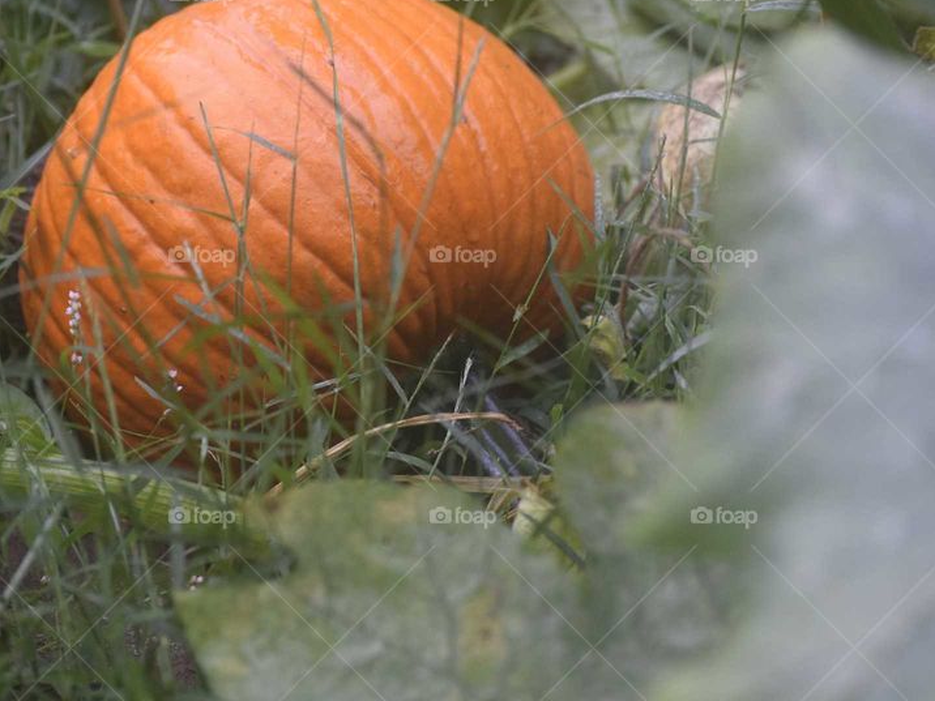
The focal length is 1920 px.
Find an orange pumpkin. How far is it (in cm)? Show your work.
Pixel: (295, 202)
Edges: (25, 296), (562, 112)
Size in the image = sqrt((562 - 25)^2 + (296 - 112)^2) = 568 px
Real size: about 29.0 cm
Distance from the camera = focal length * real size / size in the image = 1920 * 29.0 / 568 = 98.0 cm
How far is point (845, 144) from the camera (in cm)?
62.0
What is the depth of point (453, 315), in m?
0.998
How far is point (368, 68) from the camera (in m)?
0.991
